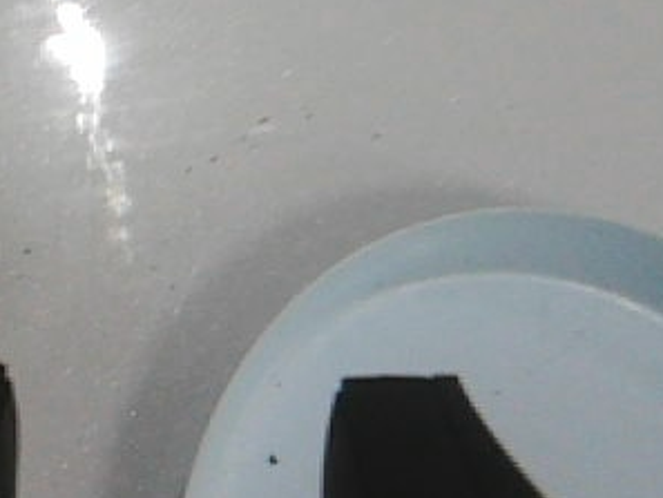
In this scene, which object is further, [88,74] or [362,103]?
[362,103]

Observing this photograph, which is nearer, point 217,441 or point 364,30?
point 217,441

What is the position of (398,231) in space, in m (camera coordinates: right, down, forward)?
(0.017, -0.005, 0.281)

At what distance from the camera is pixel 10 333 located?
241 millimetres

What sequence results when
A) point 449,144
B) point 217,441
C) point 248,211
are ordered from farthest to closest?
point 449,144 → point 248,211 → point 217,441

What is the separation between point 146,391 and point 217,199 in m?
0.05

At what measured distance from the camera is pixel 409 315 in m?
0.27

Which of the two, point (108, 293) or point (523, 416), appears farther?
point (523, 416)

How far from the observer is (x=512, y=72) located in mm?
306

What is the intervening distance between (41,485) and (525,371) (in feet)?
0.40

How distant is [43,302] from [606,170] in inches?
6.09

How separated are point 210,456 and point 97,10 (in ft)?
0.38

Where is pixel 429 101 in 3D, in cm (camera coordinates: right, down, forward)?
(2.6, -3.9, 29.5)

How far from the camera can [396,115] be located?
291 mm

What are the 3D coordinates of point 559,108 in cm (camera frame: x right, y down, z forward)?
(6.1, -3.9, 30.7)

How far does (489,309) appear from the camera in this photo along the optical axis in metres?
0.28

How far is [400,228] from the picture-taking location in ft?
0.92

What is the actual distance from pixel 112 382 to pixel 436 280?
0.09m

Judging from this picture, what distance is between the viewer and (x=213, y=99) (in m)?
0.28

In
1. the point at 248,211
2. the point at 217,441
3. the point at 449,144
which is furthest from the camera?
the point at 449,144

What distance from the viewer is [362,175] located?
0.28 meters

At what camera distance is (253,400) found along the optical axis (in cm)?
25.4

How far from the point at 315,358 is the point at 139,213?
0.179 ft
